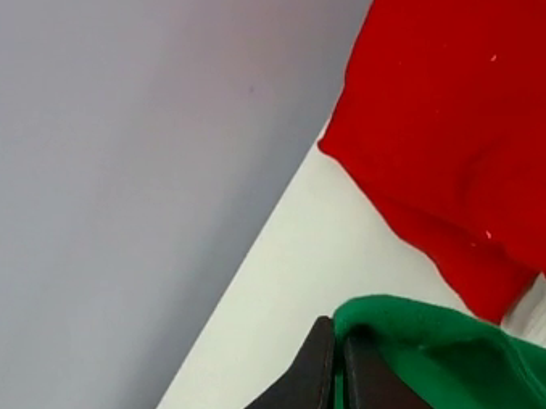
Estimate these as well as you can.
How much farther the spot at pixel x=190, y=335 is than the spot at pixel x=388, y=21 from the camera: 16.6 cm.
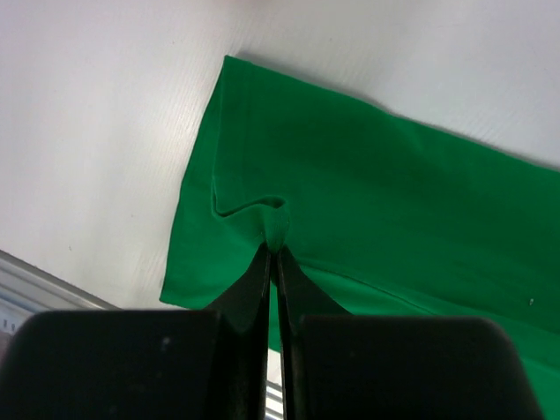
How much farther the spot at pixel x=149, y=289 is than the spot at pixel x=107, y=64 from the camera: 10.9 cm.
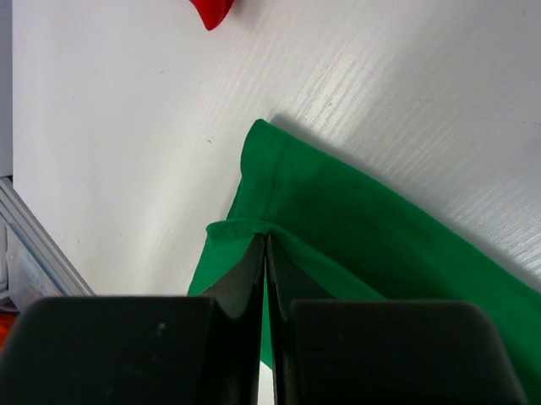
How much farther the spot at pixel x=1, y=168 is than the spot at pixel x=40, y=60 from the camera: 14.4 cm.
